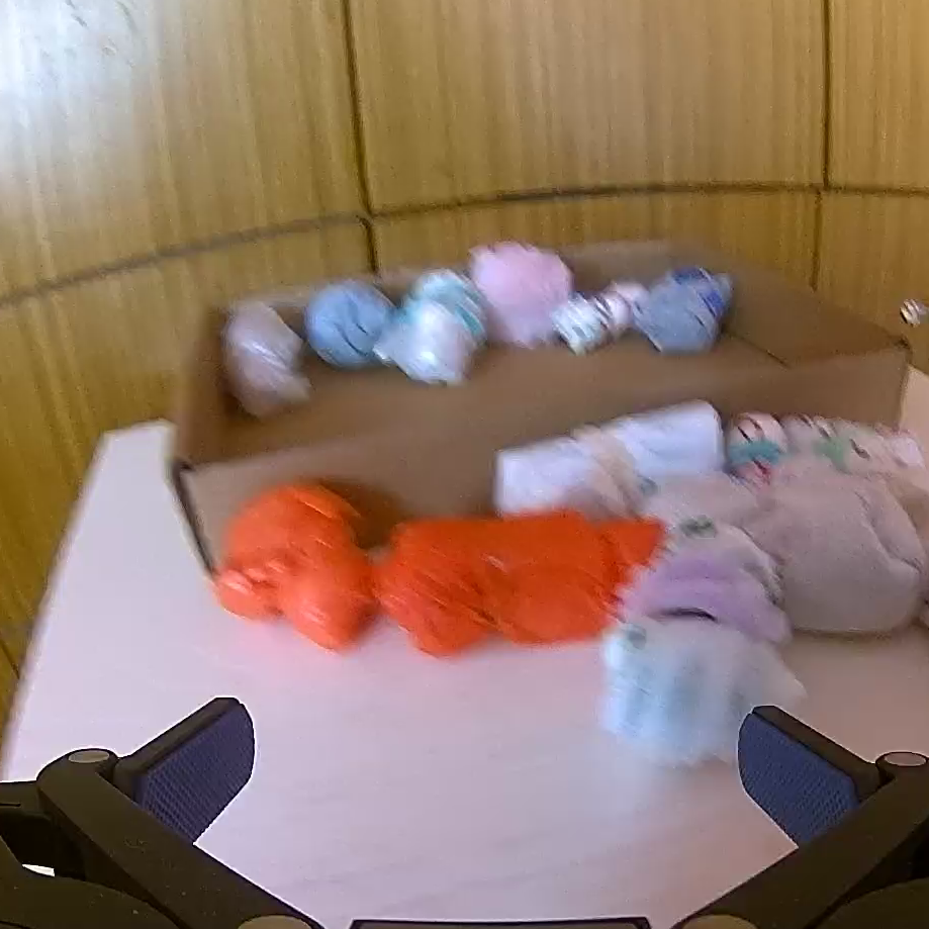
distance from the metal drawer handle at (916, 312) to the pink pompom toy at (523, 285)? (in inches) 15.8
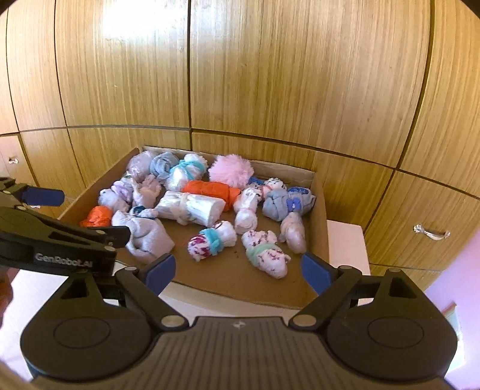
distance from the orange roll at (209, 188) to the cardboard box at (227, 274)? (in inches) 4.1
